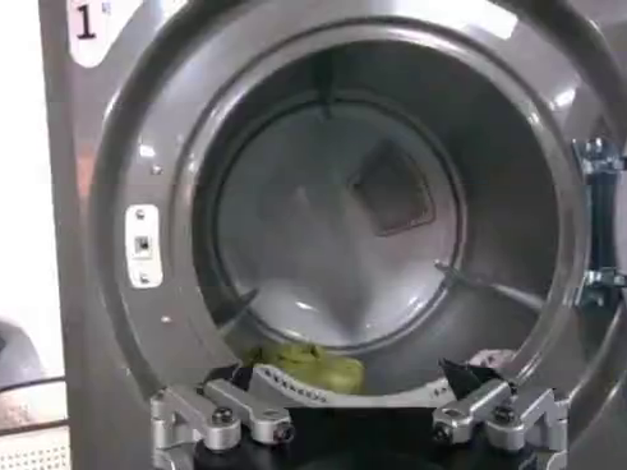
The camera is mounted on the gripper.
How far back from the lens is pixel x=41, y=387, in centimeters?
8.2 centimeters
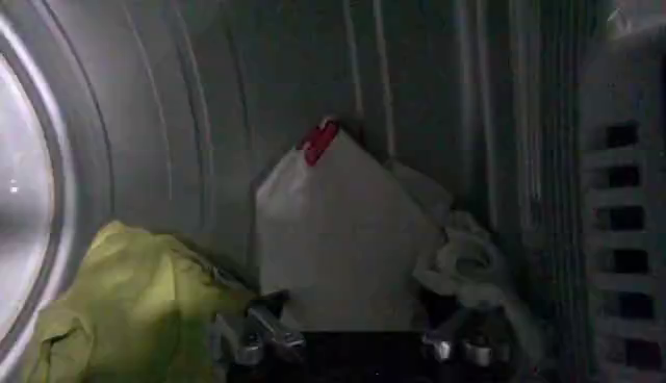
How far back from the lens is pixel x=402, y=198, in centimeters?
16.1 centimeters
